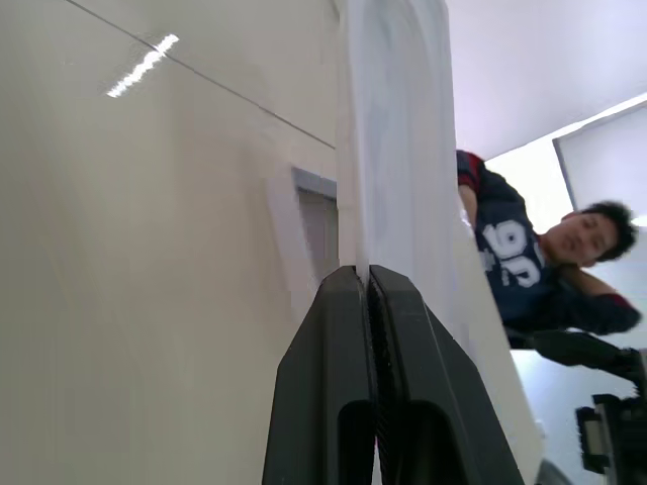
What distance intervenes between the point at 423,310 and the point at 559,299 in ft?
3.447

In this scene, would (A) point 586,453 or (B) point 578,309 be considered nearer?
(A) point 586,453

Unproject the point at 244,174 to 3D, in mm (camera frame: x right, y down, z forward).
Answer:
(-50, -44, 253)

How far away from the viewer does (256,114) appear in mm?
288

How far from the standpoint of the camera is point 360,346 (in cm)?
6.6

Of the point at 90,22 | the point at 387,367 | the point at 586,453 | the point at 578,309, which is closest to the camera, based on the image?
the point at 387,367

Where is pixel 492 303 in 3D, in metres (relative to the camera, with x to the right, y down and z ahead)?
(0.346, 0.123, 0.809)

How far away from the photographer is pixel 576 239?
0.971 metres

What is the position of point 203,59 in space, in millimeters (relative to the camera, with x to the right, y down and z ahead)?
(-79, -122, 260)

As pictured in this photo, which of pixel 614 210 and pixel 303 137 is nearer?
pixel 303 137

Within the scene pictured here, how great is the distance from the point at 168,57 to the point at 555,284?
1.013 meters

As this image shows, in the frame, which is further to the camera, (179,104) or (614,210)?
(614,210)

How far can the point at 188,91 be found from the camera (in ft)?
0.781

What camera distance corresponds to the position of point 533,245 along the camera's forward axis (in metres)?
0.977

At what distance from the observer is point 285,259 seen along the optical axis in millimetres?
256

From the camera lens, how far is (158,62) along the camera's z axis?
0.738ft

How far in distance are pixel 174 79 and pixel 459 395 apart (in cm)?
23.4

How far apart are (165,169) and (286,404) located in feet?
0.569

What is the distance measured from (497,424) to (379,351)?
0.022 meters

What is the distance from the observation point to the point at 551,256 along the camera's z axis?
0.987m

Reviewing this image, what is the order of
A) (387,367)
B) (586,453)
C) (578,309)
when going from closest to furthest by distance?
1. (387,367)
2. (586,453)
3. (578,309)

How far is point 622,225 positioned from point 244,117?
1046mm

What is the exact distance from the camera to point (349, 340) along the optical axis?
6.7cm
